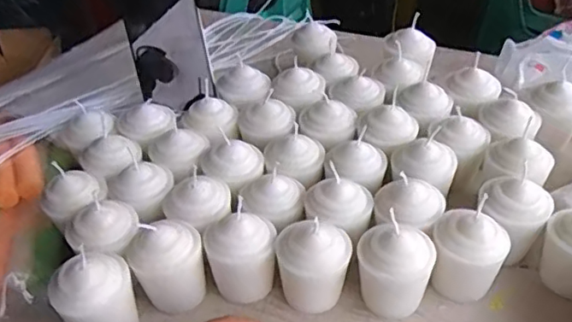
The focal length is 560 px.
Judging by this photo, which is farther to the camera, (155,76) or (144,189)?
(155,76)

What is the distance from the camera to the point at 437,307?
45.3 cm

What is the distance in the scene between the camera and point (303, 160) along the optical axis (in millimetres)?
519

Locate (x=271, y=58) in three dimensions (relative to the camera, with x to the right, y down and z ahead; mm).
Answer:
(-20, -138, 777)

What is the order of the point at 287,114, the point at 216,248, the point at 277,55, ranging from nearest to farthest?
the point at 216,248
the point at 287,114
the point at 277,55

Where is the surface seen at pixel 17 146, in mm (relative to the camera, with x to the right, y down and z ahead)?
(-272, -14, 573)

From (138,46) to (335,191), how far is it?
0.268 meters

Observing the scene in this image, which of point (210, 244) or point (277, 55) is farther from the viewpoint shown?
point (277, 55)

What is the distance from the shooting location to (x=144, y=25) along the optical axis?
59.0 cm

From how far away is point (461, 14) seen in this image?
215.2 cm

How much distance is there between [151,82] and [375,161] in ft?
0.836

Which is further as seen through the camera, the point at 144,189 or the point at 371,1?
the point at 371,1

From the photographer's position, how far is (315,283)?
42.2 cm

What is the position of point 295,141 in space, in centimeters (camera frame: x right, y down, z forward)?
(0.9, -1.8, 52.1)

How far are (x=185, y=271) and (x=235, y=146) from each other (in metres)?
0.137

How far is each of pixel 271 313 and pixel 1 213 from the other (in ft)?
0.904

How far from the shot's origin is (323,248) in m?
0.418

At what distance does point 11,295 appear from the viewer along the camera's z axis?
45.7 centimetres

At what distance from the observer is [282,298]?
470mm

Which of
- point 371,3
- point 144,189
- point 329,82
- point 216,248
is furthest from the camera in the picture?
point 371,3

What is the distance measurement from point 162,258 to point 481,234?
0.242 meters

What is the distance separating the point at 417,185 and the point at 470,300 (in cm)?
10.2

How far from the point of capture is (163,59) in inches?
23.62
